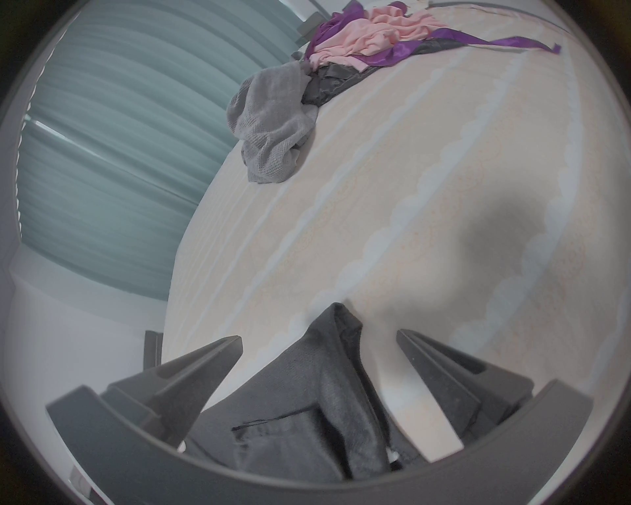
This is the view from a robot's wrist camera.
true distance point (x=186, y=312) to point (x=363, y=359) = 21 in
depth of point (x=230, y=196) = 16 in
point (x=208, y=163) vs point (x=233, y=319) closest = Point (x=233, y=319)
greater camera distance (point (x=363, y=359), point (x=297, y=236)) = Point (x=297, y=236)
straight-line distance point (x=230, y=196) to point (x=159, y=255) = 75 in
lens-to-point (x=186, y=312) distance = 16 in
